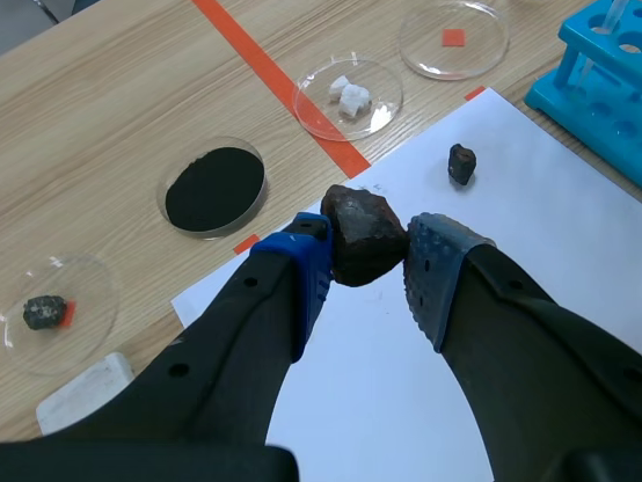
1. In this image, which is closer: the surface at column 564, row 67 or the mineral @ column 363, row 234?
mineral @ column 363, row 234
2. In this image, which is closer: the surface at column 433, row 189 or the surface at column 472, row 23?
surface at column 433, row 189
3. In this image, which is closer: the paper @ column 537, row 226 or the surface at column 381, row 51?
paper @ column 537, row 226
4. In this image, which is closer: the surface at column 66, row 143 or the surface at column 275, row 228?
surface at column 275, row 228
